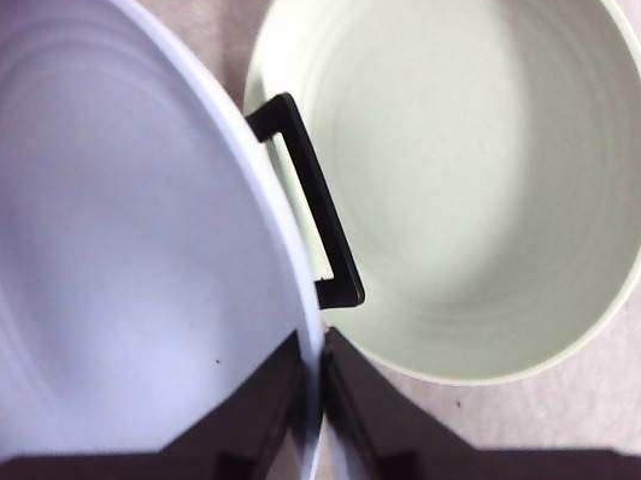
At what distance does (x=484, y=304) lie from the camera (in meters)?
0.245

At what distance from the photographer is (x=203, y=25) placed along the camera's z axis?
1.073 feet

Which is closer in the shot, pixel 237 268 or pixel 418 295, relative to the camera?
pixel 237 268

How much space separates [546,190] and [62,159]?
183 millimetres

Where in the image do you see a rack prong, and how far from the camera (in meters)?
(312, 203), 0.263 meters

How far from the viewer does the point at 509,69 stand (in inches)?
8.71

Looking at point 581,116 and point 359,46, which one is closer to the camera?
point 581,116

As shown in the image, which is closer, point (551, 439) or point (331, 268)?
point (331, 268)

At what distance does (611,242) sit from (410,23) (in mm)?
124

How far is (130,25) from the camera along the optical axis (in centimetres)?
13.5

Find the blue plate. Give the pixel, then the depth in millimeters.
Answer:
(103, 236), 172 millimeters

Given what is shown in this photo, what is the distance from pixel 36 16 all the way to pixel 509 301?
20.2 cm

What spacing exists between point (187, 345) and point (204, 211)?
0.046m

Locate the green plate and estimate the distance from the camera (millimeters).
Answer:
(475, 150), 239 millimeters

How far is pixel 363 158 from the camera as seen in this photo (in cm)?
27.8

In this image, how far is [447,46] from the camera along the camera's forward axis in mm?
233

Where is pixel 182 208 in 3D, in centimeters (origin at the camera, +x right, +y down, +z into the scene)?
(-3.9, -0.9, 15.6)

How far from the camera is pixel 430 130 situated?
0.251 meters

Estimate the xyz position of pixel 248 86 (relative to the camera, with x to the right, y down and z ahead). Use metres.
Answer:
(-0.036, -0.078, 0.276)

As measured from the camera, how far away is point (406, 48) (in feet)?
0.801
